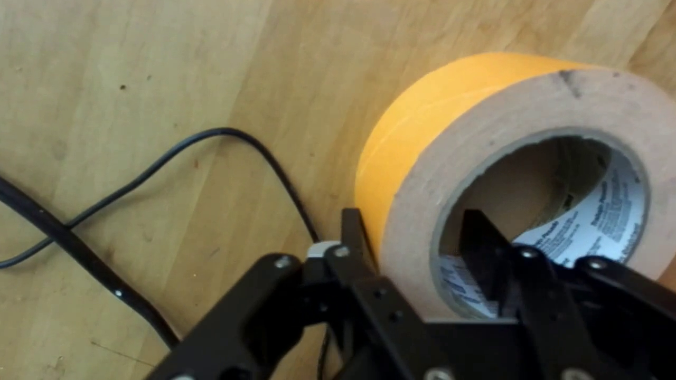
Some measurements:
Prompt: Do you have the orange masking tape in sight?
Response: yes

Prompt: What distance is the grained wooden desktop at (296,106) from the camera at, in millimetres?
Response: 150

